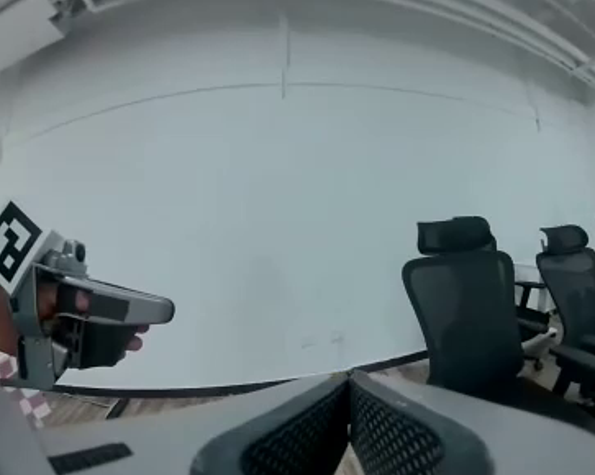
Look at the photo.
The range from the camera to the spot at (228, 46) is 152 cm.
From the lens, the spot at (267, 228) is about 158 cm away.
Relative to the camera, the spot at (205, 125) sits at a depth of 154 cm.
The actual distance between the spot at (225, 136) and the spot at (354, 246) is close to 109 cm.
